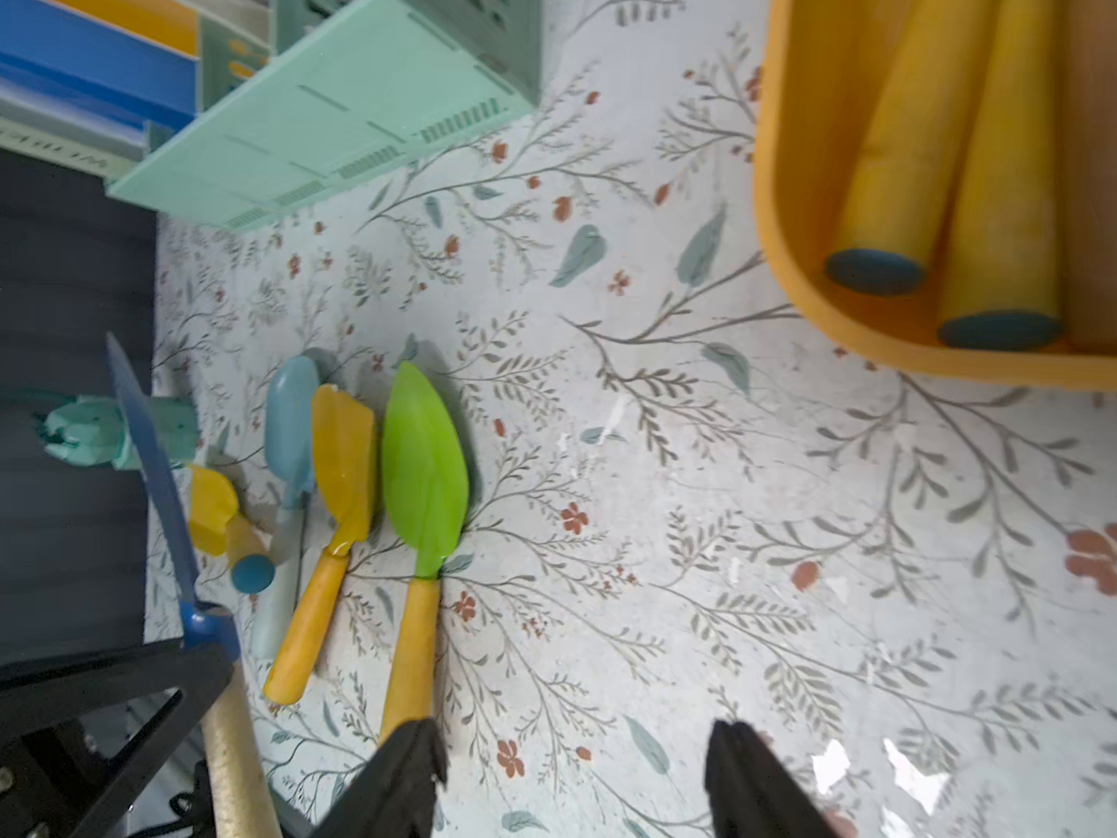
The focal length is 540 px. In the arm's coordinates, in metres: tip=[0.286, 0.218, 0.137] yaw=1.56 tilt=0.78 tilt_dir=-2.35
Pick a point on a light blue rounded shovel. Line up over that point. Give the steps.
Light blue rounded shovel: pixel (292, 424)
Spot straight below the gripper: (783, 604)
Error right in the image ≈ -0.332 m
Error up in the image ≈ 0.072 m
Image right, in the arm's axes = (cos(yaw), sin(yaw)) = (cos(1.56), sin(1.56)) = (0.011, 1.000)
Image up, in the arm's axes = (-sin(yaw), cos(yaw)) = (-1.000, 0.011)
Move = error right × image right + error up × image up = -0.332 × (0.011, 1.000) + 0.072 × (-1.000, 0.011) = (-0.076, -0.331) m
Target = tip + move = (0.286, 0.218) + (-0.076, -0.331) = (0.210, -0.113) m
Length of the move = √((-0.076)² + (-0.331)²) = 0.340 m
Lined up to begin with (within 0.02 m)? 0.340 ≥ 0.02, so no
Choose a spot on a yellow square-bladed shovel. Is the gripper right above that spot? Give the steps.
Yellow square-bladed shovel: pixel (342, 462)
Spot straight below the gripper: (783, 604)
Error right in the image ≈ -0.246 m
Error up in the image ≈ 0.047 m
Image right, in the arm's axes = (cos(yaw), sin(yaw)) = (cos(1.56), sin(1.56)) = (0.011, 1.000)
Image up, in the arm's axes = (-sin(yaw), cos(yaw)) = (-1.000, 0.011)
Move = error right × image right + error up × image up = -0.246 × (0.011, 1.000) + 0.047 × (-1.000, 0.011) = (-0.050, -0.245) m
Target = tip + move = (0.286, 0.218) + (-0.050, -0.245) = (0.236, -0.027) m
Length of the move = √((-0.050)² + (-0.245)²) = 0.250 m
Lined up (within 0.02 m)? 0.250 ≥ 0.02, so no
